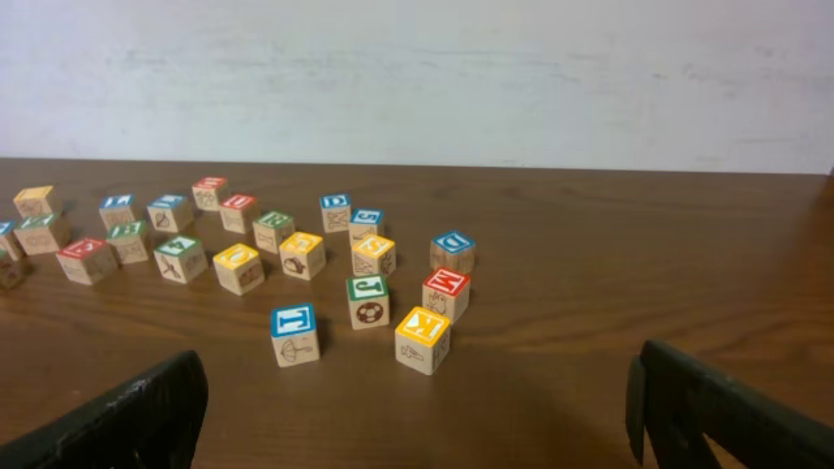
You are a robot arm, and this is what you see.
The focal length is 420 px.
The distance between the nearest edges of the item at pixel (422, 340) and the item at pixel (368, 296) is 3.0 cm.
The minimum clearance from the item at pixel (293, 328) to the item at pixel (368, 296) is 2.6 cm.
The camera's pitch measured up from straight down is 58°.
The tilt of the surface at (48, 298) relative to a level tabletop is 0°.
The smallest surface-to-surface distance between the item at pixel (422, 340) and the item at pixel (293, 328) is 5.4 cm.
